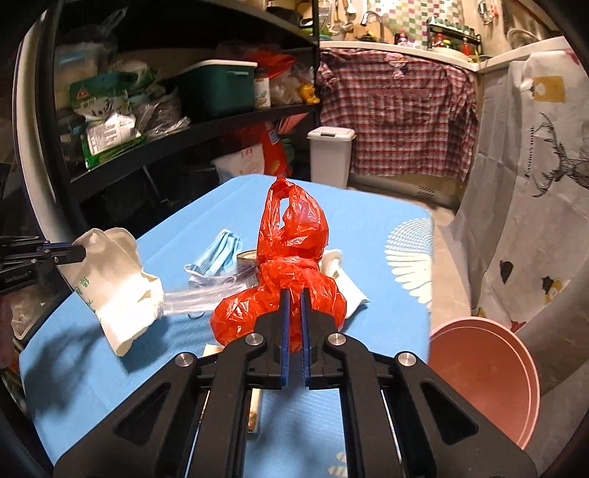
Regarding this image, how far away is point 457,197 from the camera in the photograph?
100.4 cm

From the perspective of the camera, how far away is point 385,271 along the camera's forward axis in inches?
11.06

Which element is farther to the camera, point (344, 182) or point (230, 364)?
point (344, 182)

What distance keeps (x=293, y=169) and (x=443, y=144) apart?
31.23 inches

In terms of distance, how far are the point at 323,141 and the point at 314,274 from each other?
0.91m

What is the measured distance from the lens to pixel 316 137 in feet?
2.99

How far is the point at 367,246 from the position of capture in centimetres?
32.6

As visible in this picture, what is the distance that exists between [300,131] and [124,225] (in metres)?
0.97

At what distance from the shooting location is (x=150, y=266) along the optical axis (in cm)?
29.2

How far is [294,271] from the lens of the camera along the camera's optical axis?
0.14m

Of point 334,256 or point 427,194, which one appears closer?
point 334,256

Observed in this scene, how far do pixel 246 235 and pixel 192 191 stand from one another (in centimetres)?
38.2

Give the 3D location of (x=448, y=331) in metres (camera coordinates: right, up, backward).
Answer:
(0.215, -0.125, -0.242)

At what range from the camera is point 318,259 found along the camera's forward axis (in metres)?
0.17

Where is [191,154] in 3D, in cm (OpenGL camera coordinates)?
(-31.5, 26.5, -60.5)

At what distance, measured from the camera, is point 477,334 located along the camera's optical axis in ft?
0.77

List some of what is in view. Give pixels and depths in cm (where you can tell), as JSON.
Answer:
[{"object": "pink basin", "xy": [485, 371]}, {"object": "knotted red plastic bag", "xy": [290, 257], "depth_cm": 16.0}, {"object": "white folded tissue", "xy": [346, 283], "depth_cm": 25.1}]

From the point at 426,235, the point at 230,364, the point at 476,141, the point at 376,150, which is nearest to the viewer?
the point at 230,364
